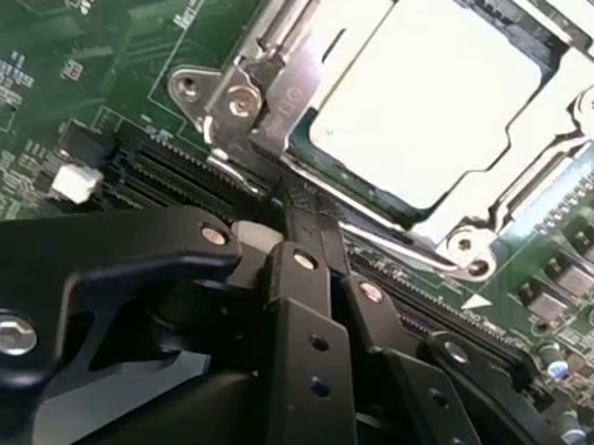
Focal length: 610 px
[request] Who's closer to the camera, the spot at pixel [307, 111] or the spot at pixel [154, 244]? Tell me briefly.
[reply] Closer: the spot at pixel [154, 244]
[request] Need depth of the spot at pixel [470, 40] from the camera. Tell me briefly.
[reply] 5.4 inches from the camera.
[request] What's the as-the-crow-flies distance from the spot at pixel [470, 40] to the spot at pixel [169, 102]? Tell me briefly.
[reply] Roughly 2.8 inches.
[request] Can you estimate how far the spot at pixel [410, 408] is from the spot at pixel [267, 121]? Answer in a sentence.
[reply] My estimate is 3.1 inches.
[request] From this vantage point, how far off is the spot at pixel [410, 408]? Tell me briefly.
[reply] About 3.5 inches from the camera.
